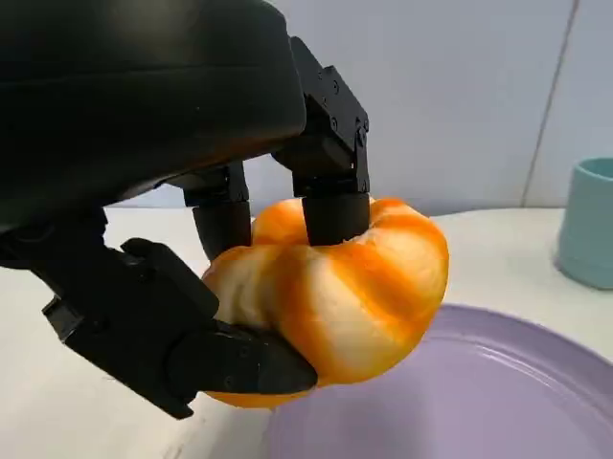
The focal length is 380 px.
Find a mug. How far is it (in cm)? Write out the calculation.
Position in the image: (586, 234)
Opposite edges: (584, 161), (584, 283)
Size in pixels = 283 − 161 = 122 px
True size ≈ 10.8 cm
Distance from the camera = focal length × true size / size in pixels = 380 × 10.8 / 122 = 33.6 cm
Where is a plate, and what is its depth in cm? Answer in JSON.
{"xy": [492, 384], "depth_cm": 23.0}
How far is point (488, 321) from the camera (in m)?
0.256
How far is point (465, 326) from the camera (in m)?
0.262
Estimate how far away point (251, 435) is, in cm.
21.1
